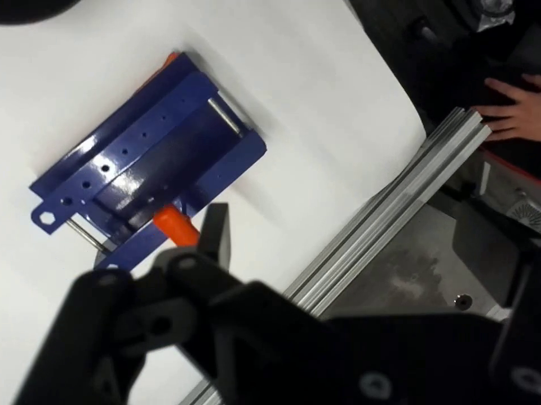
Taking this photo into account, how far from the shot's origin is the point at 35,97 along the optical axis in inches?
15.77

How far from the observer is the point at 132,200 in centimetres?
43.2

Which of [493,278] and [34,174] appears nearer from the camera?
[493,278]

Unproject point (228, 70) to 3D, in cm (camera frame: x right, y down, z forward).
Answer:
(-4.3, -13.7, 43.0)

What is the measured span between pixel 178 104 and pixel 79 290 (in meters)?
0.32

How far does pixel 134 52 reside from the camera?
40.5cm

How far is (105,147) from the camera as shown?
399 millimetres

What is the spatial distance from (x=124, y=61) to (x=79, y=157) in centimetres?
10.6

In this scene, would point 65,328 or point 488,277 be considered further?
point 488,277

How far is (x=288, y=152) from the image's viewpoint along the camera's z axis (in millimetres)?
472

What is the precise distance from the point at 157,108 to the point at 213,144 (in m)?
0.07

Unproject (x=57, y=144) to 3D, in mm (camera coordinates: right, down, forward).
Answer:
(-211, -57, 417)

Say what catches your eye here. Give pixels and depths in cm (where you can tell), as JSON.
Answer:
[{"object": "wrench handle", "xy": [175, 225]}, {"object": "toolbox", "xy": [157, 143], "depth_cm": 41.2}]

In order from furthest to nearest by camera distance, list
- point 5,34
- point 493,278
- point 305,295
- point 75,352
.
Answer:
point 305,295 > point 5,34 > point 493,278 > point 75,352

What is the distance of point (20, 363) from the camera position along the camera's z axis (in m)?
0.50

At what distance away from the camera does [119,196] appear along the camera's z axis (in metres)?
0.43

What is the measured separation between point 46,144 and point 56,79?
0.211 ft

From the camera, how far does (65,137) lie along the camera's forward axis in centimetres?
41.7
